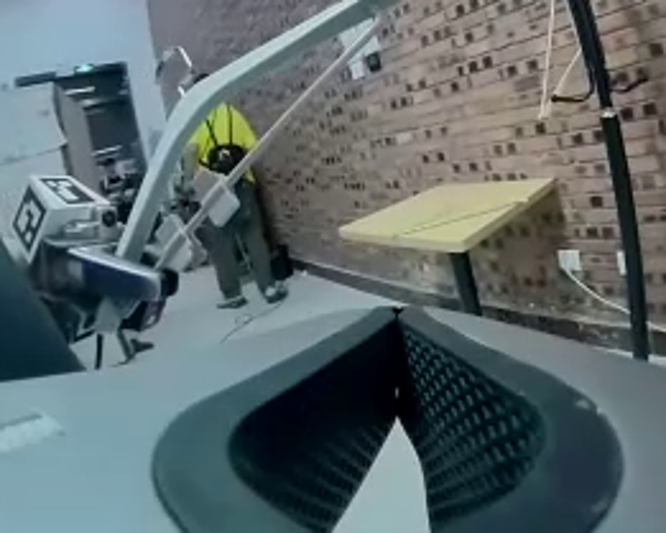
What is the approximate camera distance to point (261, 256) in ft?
9.870

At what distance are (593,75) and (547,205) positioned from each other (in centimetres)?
66.0

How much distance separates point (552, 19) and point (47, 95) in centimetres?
268.1

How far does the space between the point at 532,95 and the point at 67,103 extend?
2.803 meters

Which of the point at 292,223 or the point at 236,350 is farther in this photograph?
the point at 292,223

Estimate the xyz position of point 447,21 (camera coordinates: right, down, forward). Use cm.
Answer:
(46.3, -98.5, 130.5)

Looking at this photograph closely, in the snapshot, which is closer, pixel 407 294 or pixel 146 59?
pixel 407 294

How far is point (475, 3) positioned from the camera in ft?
3.821

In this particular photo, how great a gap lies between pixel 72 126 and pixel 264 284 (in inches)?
69.21

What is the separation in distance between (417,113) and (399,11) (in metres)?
0.503

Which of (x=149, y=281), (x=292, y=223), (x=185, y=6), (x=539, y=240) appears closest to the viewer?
(x=149, y=281)

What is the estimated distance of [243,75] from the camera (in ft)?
1.036

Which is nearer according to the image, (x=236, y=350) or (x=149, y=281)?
(x=236, y=350)

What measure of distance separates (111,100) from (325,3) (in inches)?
143.50

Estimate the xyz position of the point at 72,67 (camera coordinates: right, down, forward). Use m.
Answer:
(-3.274, -2.104, 3.906)

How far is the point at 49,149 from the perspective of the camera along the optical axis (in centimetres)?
204.6

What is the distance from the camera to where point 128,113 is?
4.380 meters

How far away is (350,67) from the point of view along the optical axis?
1.917m

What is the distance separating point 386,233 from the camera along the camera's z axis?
1269mm

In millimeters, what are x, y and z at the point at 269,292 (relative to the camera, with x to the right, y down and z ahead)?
(-480, 199, 3059)

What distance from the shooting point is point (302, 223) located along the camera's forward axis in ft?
10.270

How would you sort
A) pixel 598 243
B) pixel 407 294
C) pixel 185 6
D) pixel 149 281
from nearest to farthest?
pixel 149 281 → pixel 598 243 → pixel 407 294 → pixel 185 6

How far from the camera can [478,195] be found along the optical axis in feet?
4.535
